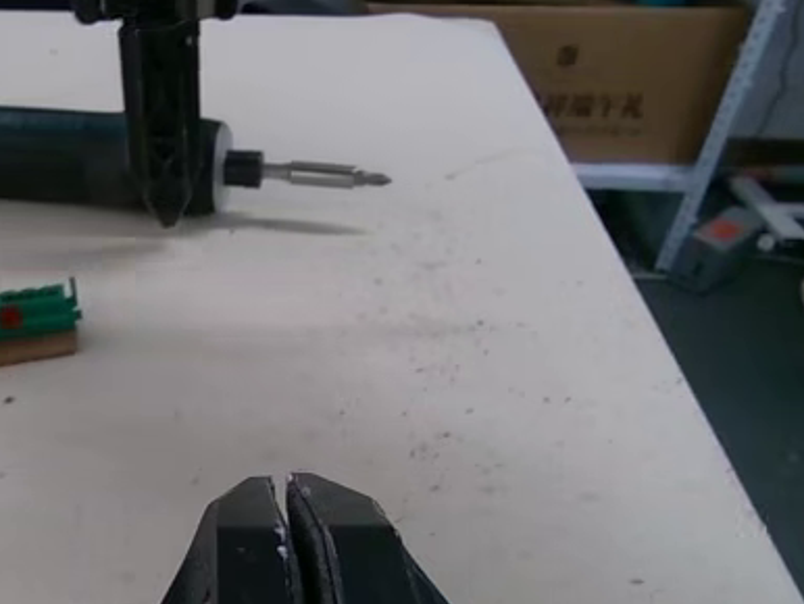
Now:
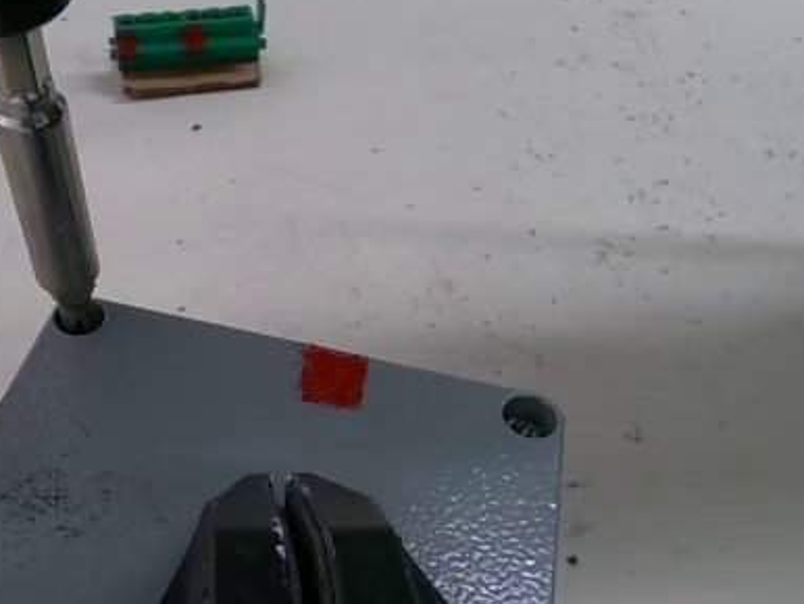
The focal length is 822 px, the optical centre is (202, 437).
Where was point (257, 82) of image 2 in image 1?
[73, 351]
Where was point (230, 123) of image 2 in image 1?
[41, 395]
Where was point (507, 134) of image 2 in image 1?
[302, 392]
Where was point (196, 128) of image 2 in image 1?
[9, 400]
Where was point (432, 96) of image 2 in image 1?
[236, 357]
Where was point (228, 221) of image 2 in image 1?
[22, 499]
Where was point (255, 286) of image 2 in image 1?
[37, 568]
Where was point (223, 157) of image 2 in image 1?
[29, 430]
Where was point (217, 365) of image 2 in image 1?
out of view
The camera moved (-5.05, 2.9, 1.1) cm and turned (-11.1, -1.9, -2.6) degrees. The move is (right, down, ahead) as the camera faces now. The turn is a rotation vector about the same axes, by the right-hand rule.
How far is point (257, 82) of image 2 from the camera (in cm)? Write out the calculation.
Same point in image 1: (73, 351)
Lens distortion: small
Without the rotation = (73, 351) rotated by (11.1, 1.9, 2.6) degrees = (104, 180)
Shift in x = 104 - 257 = -153 px
Pixels from centre = 104 - 202 = -98 px
Depth = (focal length * move right - pixels from centre * move ahead) / shift = (822 * (-5.05) - (-98) * 1.1) / (-153) = (-4151.1 - (-107.8)) / (-153) = -4043.3 / (-153) = 26.4 cm
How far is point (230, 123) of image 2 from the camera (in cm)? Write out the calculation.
Same point in image 1: (41, 395)
Lens distortion: small
Without the rotation = (41, 395) rotated by (11.1, 1.9, 2.6) degrees = (71, 226)
Shift in x = 71 - 230 = -159 px
Pixels from centre = 71 - 202 = -131 px
Depth = (focal length * move right - pixels from centre * move ahead) / shift = (822 * (-5.05) - (-131) * 1.1) / (-159) = (-4151.1 - (-144.1)) / (-159) = -4007 / (-159) = 25.2 cm
